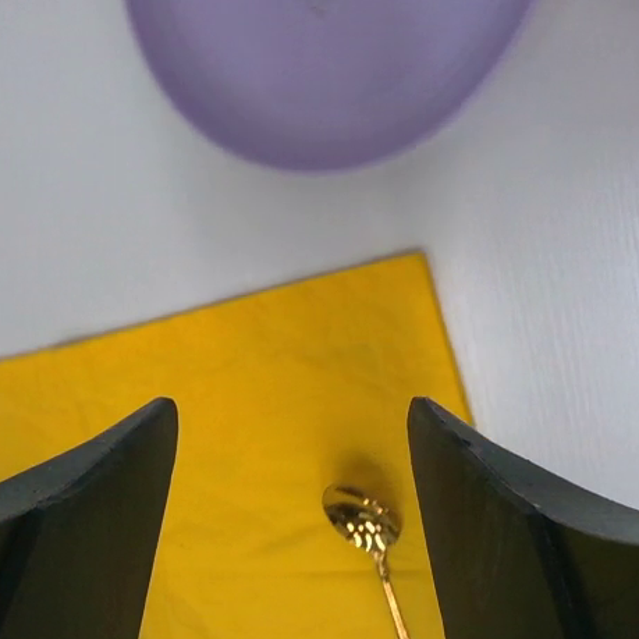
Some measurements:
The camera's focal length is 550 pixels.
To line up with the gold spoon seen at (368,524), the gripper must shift right.
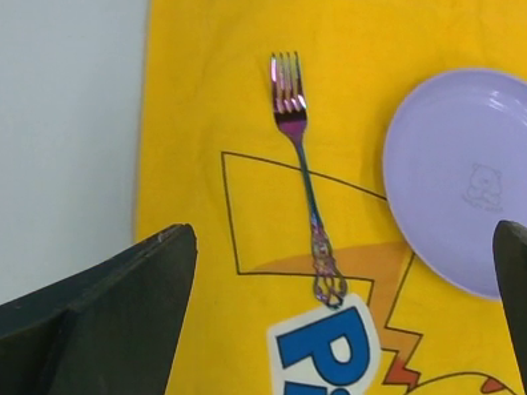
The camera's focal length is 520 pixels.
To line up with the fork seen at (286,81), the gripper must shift left.
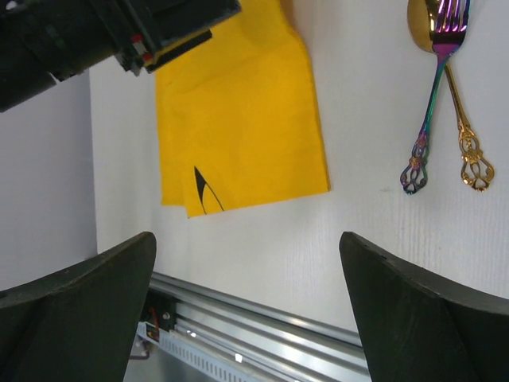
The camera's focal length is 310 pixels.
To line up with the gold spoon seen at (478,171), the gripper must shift right.
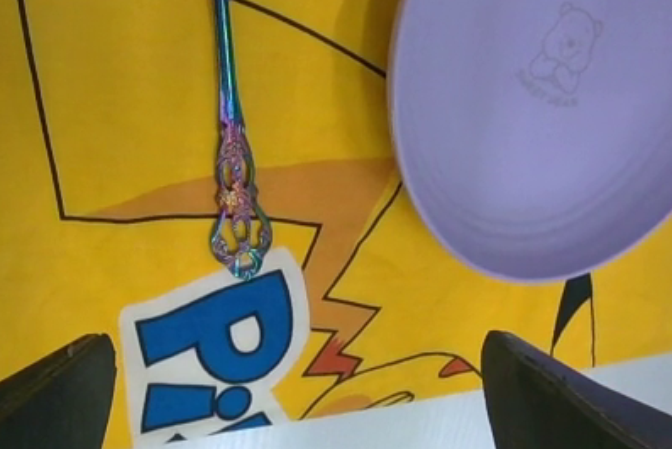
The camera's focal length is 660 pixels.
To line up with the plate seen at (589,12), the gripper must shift right.
